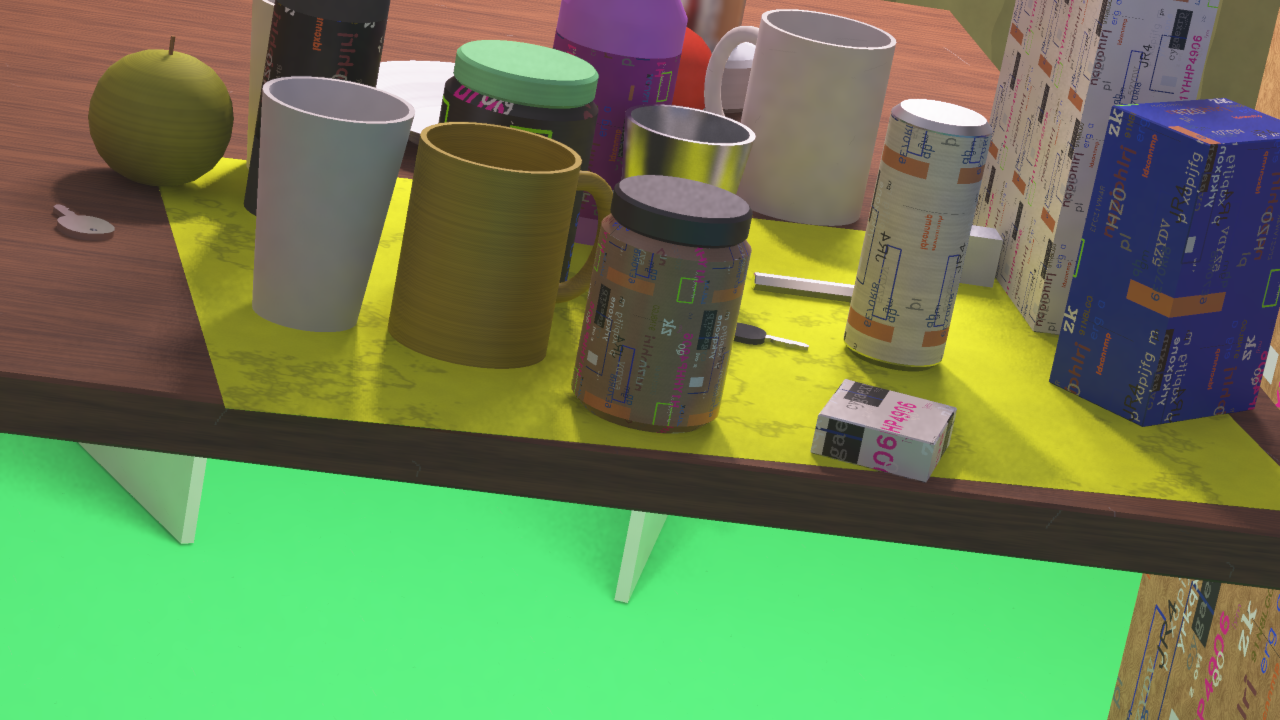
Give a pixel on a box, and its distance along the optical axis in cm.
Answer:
(883,430), 178.7 cm

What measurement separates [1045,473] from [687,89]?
533 mm

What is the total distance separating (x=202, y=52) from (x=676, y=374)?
0.627 m

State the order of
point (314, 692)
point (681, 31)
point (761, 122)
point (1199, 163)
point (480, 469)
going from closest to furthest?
point (480, 469), point (1199, 163), point (681, 31), point (761, 122), point (314, 692)

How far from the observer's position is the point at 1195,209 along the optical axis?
6.215 ft

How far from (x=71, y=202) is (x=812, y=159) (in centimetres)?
44.8

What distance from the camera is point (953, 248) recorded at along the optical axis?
1.929m

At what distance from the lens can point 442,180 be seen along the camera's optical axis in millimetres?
1809

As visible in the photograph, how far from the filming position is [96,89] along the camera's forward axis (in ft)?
6.556

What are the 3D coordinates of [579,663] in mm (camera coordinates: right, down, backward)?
(-59, 294, -3630)

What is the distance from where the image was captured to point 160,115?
1975 millimetres

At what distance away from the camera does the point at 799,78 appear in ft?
7.067

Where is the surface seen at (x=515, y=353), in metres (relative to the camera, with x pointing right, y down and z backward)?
(-0.061, -0.003, -1.836)

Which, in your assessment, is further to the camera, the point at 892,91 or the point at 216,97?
the point at 892,91

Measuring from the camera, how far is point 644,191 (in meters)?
1.776

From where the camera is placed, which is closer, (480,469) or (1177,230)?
(480,469)

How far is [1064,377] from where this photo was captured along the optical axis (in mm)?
1966

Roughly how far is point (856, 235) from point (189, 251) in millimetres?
439
